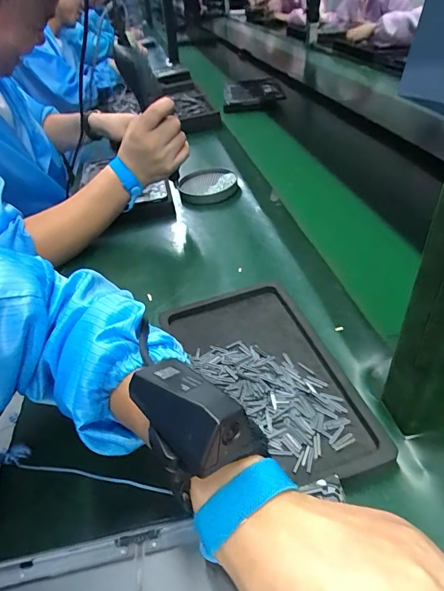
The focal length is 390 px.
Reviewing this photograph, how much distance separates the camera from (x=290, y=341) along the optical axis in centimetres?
42.4

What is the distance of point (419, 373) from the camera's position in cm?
29.2

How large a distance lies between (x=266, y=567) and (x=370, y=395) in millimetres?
233

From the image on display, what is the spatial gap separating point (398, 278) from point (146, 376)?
439 mm

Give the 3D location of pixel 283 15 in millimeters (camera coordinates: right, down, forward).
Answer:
(354, -1622, 2247)

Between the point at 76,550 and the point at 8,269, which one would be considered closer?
the point at 76,550

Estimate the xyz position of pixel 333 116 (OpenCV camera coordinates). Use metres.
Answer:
(0.309, -0.500, 1.079)

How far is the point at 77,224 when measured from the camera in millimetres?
650

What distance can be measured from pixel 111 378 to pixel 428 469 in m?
0.256

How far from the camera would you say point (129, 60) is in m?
0.522

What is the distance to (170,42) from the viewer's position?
1.714 meters

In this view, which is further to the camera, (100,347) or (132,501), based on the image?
(132,501)

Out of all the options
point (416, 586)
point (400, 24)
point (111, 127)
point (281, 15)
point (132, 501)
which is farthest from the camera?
point (281, 15)

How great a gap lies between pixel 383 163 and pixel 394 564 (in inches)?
34.30

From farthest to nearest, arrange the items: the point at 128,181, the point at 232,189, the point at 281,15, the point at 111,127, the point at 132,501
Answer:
the point at 281,15 > the point at 111,127 > the point at 232,189 > the point at 128,181 > the point at 132,501

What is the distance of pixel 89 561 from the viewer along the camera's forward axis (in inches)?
9.19

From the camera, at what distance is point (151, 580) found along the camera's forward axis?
0.222 metres

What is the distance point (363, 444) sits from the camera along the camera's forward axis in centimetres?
32.3

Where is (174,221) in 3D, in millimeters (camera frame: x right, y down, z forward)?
(-82, -129, 675)

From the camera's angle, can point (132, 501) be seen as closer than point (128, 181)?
Yes

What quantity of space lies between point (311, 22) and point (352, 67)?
491 mm

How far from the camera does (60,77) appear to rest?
1.277 meters

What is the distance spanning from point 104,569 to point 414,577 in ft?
0.569
